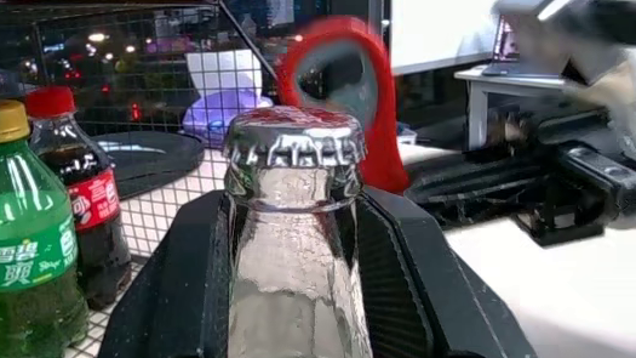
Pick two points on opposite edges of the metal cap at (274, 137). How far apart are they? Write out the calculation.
True size: about 2.8 cm
Edge pixels: (227, 137), (362, 137)
Size in the image = 362 - 227 = 135 px
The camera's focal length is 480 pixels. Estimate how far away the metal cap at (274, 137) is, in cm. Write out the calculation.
Distance = focal length * true size / size in the image = 480 * 2.8 / 135 = 10.0 cm
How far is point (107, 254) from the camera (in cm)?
34.2
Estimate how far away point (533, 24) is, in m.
0.172
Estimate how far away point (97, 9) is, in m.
0.250
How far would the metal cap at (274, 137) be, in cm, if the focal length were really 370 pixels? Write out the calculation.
Distance = focal length * true size / size in the image = 370 * 2.8 / 135 = 7.7 cm
